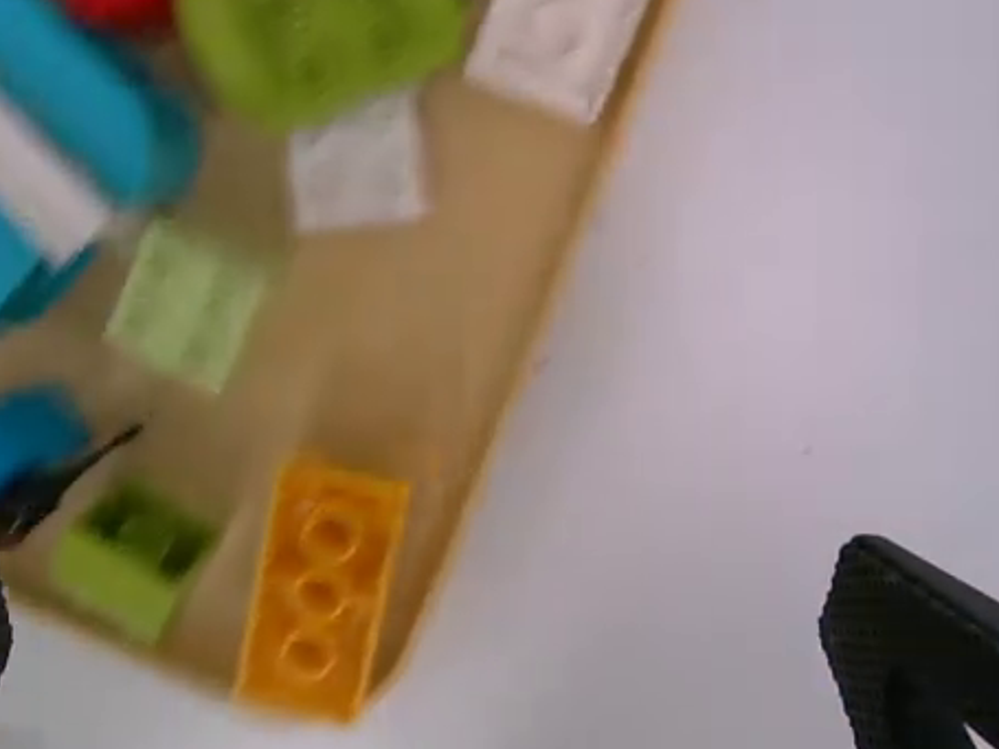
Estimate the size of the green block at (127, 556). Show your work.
Real span ~ 3.3 cm
Endpoints: (95, 614), (160, 500)
Span in pixels = sqrt((160 - 95)**2 + (614 - 500)**2) = 131 px
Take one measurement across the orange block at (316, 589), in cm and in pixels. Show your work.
Real span ~ 3.2 cm
Endpoints: (256, 576), (383, 604)
Span in pixels = sqrt((383 - 256)**2 + (604 - 576)**2) = 130 px
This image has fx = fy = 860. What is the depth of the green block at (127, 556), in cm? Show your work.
Distance from the camera = focal length * real span / span in pixels = 860 * 3.3 / 131 = 21.7 cm
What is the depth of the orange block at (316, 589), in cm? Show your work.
Distance from the camera = focal length * real span / span in pixels = 860 * 3.2 / 130 = 21.2 cm
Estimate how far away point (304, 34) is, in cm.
18.5
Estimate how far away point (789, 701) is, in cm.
22.1
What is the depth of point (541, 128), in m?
0.21
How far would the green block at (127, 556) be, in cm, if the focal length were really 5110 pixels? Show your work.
Distance from the camera = focal length * real span / span in pixels = 5110 * 3.3 / 131 = 128.7 cm
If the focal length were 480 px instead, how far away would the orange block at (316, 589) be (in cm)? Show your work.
Distance from the camera = focal length * real span / span in pixels = 480 * 3.2 / 130 = 11.8 cm
